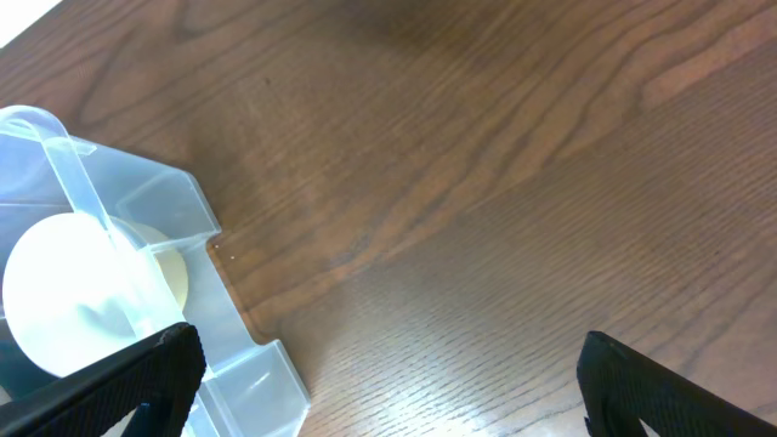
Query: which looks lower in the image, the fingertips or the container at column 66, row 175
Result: In the image, the fingertips appear lower than the container at column 66, row 175.
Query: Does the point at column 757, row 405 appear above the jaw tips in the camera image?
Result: No.
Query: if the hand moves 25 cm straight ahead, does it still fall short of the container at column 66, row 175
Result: no
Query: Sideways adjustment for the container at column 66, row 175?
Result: About 0.172 m to the left, I think.
